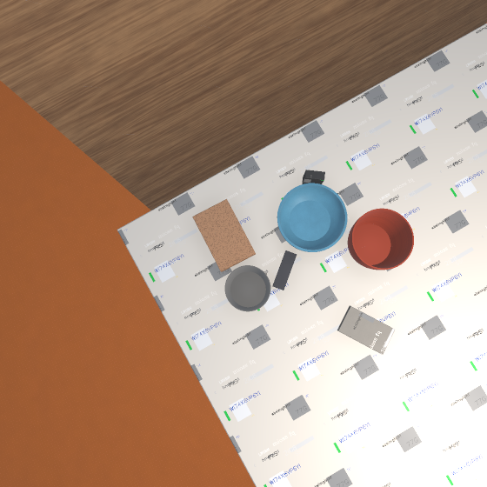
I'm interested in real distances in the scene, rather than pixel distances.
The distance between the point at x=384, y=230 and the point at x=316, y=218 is 14.3 centimetres.
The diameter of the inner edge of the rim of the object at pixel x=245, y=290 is 8.1 centimetres.
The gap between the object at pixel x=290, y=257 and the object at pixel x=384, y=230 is 10.3 centimetres.
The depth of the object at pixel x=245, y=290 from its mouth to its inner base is 11.6 centimetres.
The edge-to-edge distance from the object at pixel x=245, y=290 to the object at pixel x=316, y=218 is 8.3 centimetres.
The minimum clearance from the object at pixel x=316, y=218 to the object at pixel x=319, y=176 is 0.5 centimetres.
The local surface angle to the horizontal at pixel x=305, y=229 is 0°.
